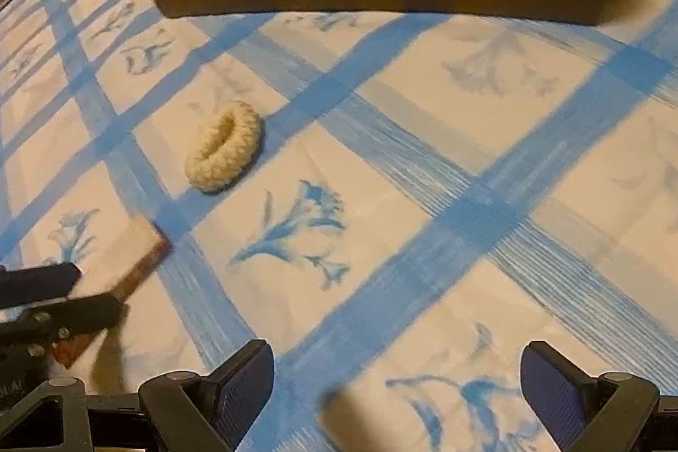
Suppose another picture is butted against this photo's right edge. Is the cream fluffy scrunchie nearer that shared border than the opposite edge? no
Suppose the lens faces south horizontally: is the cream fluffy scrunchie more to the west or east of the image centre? east
